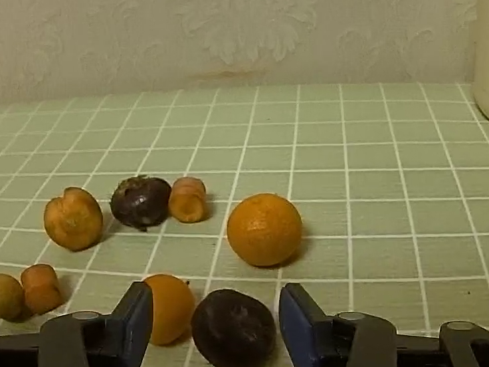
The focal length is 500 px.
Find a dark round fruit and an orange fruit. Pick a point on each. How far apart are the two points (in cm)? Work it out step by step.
Dark round fruit: at (232, 329), depth ≈ 20.3 cm
Orange fruit: at (266, 230), depth ≈ 25.0 cm
Offset across the image ≈ 4.1 cm
Depth offset = 25.0 - 20.3 = 4.7 cm
Straight-line distance = √(offset across the image² + depth offset²) = √(4.1² + 4.7²) = 6.2 cm
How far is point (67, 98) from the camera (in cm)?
49.5
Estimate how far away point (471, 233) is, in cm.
26.0
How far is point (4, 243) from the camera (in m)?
0.31
